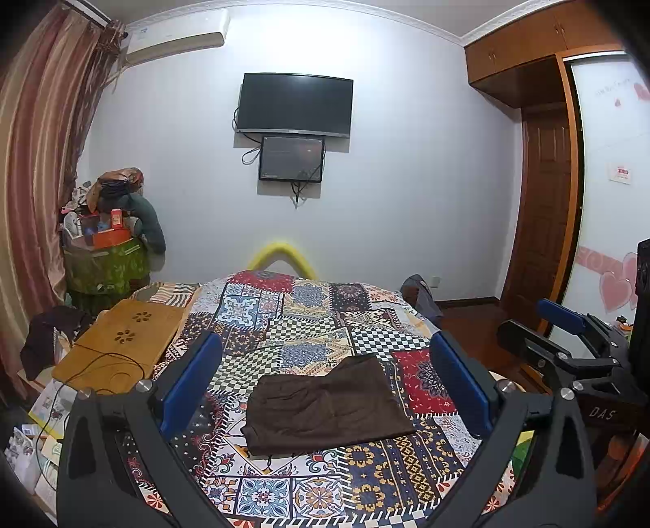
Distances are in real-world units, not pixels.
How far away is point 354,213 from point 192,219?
1.121m

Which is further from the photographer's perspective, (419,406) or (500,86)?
(500,86)

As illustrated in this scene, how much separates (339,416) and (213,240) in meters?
1.516

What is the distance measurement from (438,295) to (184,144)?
91.16 inches

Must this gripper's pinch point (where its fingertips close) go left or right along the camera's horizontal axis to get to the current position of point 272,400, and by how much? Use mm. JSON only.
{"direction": "left", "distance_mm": 93}

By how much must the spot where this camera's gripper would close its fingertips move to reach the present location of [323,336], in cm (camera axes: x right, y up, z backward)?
(-0.8, -16.8, -53.1)

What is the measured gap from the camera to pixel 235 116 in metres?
1.364

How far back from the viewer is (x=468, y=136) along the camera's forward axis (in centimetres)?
163.9

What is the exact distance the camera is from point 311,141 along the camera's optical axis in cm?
143.1

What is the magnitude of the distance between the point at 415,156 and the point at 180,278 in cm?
193.2

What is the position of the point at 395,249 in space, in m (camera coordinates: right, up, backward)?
(0.518, 0.096, -1.820)

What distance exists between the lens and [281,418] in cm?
34.0

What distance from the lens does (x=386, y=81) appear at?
1.426 metres

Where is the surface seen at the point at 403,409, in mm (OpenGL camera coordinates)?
(144, -273, -391)

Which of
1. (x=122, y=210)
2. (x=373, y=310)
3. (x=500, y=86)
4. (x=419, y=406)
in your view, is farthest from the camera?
(x=500, y=86)

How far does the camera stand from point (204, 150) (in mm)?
1397

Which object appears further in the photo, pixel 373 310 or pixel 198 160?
pixel 198 160

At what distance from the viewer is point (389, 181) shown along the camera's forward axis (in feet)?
5.442

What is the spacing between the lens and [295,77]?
128.2 centimetres

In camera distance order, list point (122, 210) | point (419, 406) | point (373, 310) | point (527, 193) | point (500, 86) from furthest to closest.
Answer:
point (527, 193) → point (500, 86) → point (122, 210) → point (373, 310) → point (419, 406)

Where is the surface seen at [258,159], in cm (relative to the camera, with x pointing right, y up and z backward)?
(-43.7, 66.6, -148.3)

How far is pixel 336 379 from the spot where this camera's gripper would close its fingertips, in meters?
0.334

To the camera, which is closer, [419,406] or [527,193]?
[419,406]

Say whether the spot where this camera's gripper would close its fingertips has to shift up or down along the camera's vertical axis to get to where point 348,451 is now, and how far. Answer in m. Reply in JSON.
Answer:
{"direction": "down", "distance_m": 0.229}

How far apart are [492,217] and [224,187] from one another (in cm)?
221.9

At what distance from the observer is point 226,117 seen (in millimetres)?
1355

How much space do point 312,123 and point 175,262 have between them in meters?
1.335
